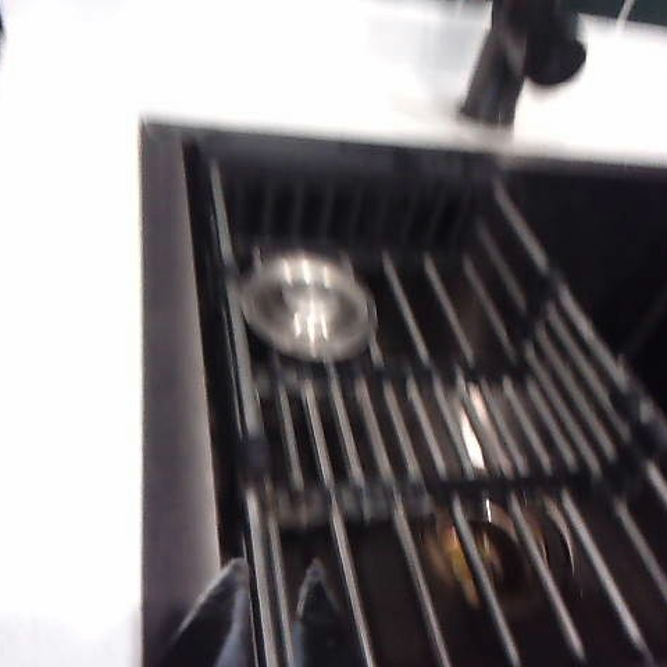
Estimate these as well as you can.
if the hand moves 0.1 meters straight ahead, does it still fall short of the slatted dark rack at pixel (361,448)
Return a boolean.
true

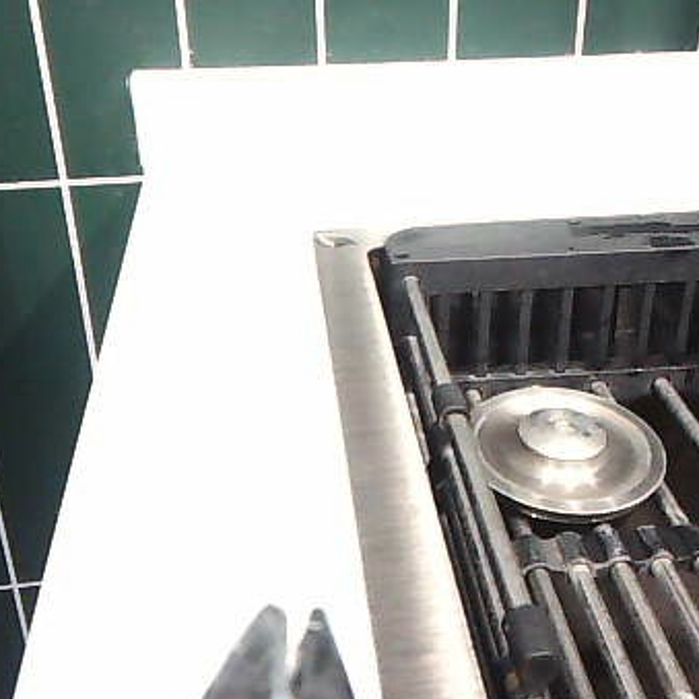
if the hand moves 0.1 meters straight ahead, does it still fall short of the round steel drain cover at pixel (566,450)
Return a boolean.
true

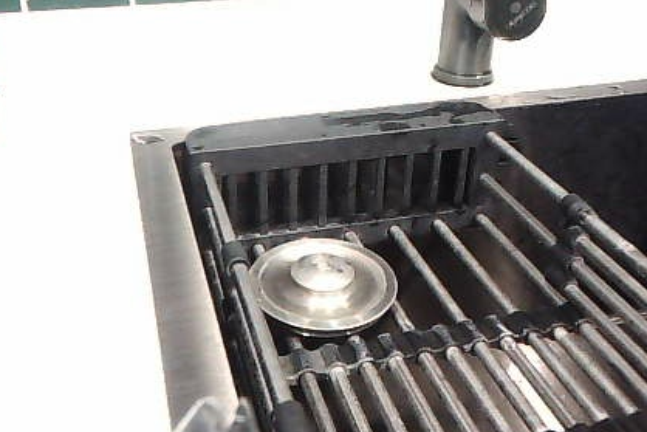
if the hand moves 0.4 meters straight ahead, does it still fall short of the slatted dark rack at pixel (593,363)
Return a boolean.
false

